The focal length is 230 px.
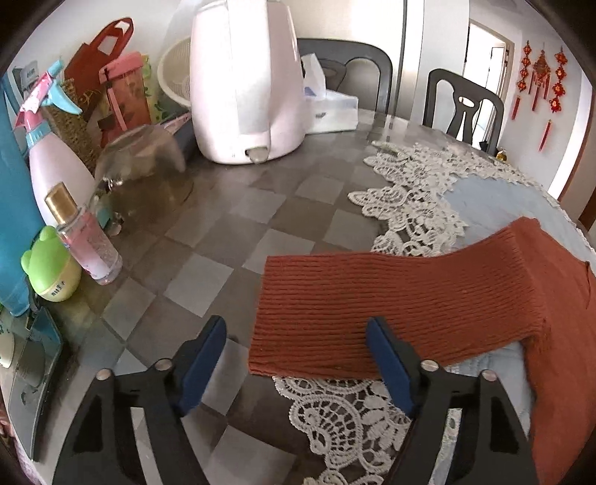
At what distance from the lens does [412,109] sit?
2.383ft

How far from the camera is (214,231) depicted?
0.583 feet

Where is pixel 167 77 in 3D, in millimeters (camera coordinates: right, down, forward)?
(-217, -305, 258)

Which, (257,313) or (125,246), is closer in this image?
(257,313)

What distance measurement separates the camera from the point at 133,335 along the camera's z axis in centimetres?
12.0

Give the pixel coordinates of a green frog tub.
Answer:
(52,268)

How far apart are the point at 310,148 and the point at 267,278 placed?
0.205m

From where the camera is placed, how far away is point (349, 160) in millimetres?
253

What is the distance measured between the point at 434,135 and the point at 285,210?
15.42 inches

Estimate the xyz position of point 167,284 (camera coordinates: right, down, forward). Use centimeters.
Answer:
(-9.1, 2.0, 14.6)

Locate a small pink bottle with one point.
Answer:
(89,242)

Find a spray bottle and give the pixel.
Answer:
(52,164)

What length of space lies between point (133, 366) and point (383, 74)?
29.48 inches

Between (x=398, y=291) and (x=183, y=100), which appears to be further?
(x=183, y=100)

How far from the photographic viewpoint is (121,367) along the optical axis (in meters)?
0.104

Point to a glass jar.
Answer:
(145, 168)

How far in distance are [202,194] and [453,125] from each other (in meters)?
1.065

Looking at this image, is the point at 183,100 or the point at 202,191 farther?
the point at 183,100

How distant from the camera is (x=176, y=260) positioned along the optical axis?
159 mm

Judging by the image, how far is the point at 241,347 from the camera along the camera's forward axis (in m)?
0.120

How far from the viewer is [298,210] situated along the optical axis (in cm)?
19.2

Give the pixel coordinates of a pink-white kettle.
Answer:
(246,78)

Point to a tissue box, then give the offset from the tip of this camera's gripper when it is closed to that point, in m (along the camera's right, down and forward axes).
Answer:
(331, 112), offset (0.055, -0.246, 0.156)
